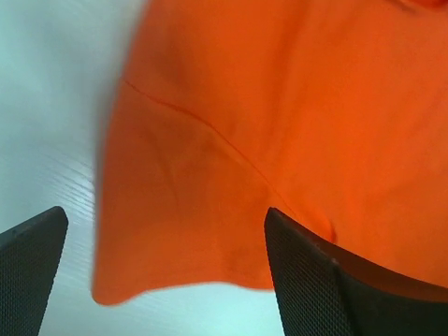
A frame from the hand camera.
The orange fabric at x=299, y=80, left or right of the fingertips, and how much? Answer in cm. right 7.2cm
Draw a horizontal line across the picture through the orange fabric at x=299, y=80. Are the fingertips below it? yes
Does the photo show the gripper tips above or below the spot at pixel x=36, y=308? above
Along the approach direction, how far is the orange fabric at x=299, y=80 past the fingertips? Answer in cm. 8.6cm
